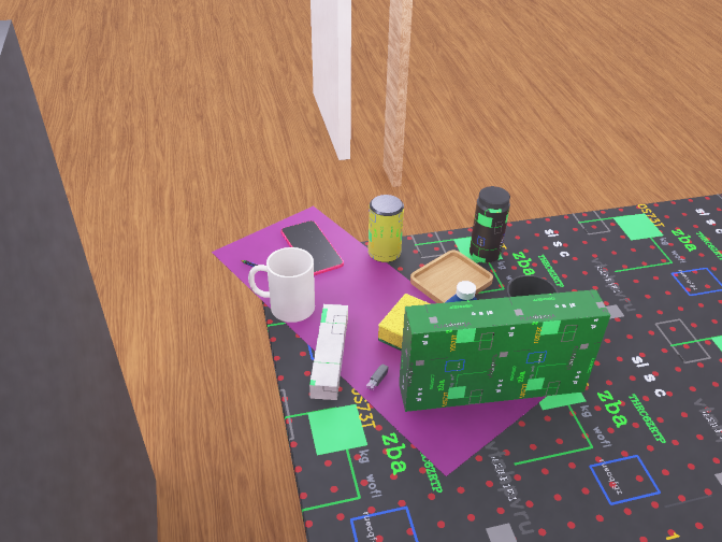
What depth does the camera see the can at (x=385, y=228) at? In metres, please. Roughly 1.34 metres
Looking at this photo, what's the depth of the mug at (x=288, y=290)? In metres, please. Roughly 1.23 metres
What distance is the jar at (x=489, y=224) from the camera at? In metres, please. Roughly 1.34 metres
Need depth of the box at (x=500, y=348) from the camera. In metres, please. Roughly 1.06 metres
what depth is point (x=615, y=293) at
In metres, please. Roughly 1.35 metres
